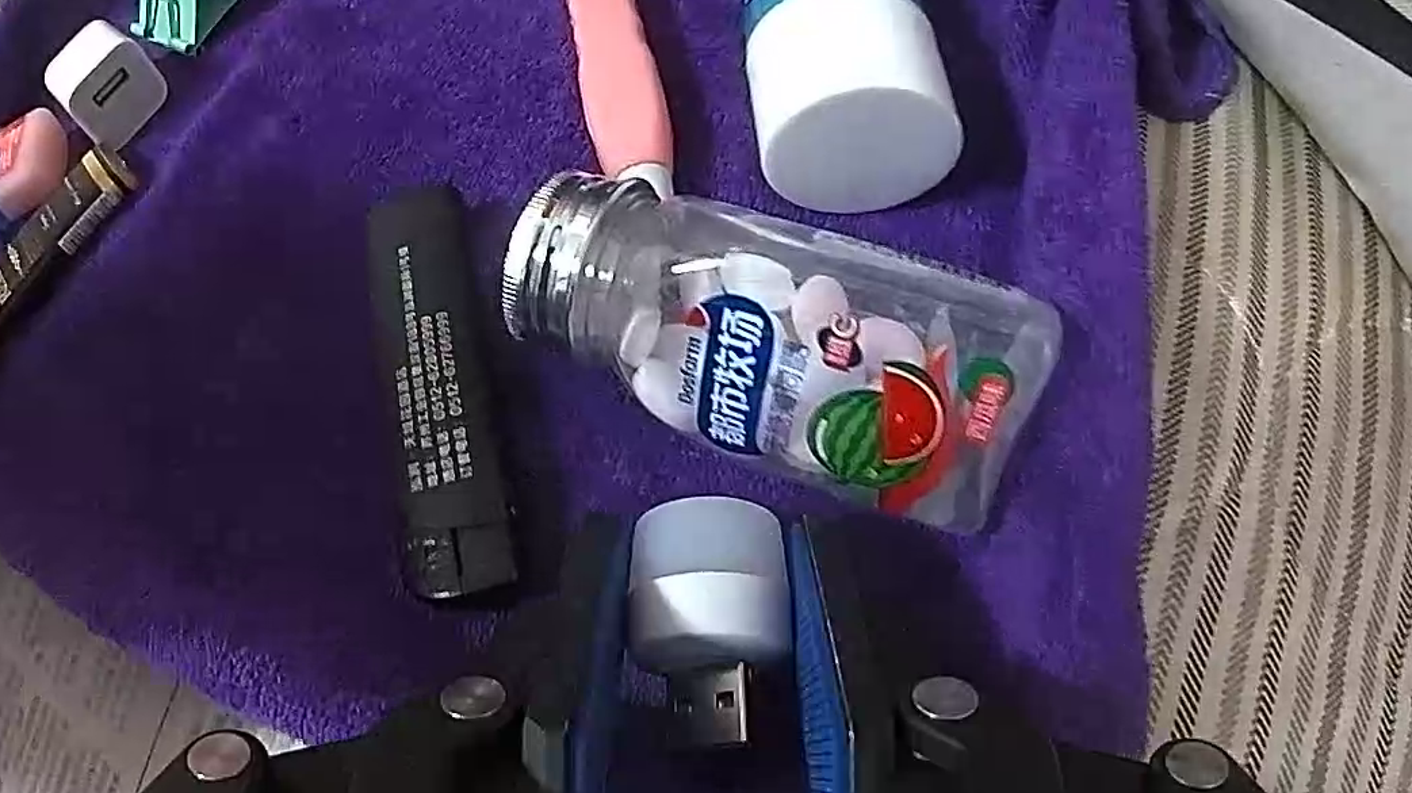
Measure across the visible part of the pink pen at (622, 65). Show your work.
Actual span ~ 1.7 cm
Endpoints: (575, 74), (655, 59)
Span in pixels = sqrt((655 - 575)**2 + (74 - 59)**2) = 81 px
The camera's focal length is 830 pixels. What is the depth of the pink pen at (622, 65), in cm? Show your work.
Distance from the camera = focal length * actual span / span in pixels = 830 * 1.7 / 81 = 17.4 cm
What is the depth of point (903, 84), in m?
0.125
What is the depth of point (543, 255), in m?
0.122
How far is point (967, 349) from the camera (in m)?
0.102
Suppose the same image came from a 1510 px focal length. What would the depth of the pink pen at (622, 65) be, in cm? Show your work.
Distance from the camera = focal length * actual span / span in pixels = 1510 * 1.7 / 81 = 31.7 cm
